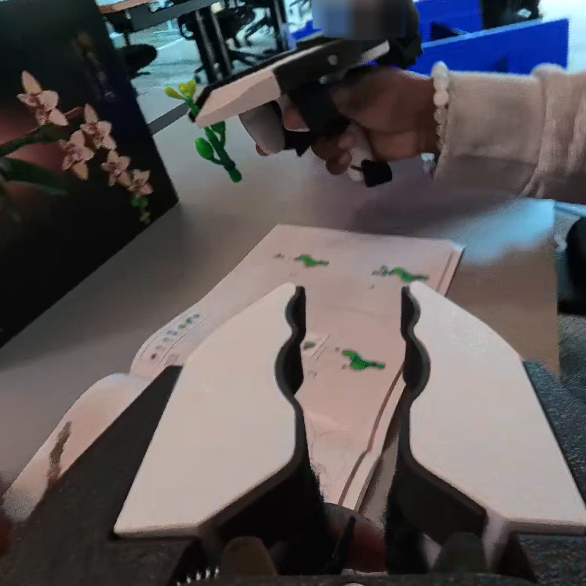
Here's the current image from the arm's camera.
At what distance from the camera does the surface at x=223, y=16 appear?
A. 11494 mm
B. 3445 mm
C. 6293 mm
B.
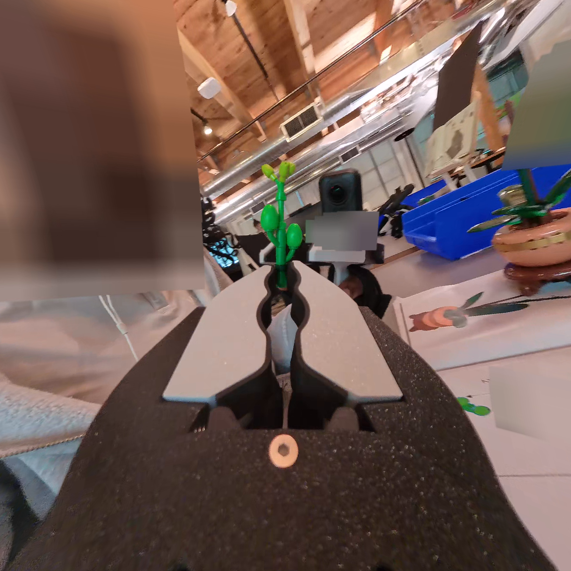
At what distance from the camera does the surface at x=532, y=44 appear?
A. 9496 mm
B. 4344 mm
B.
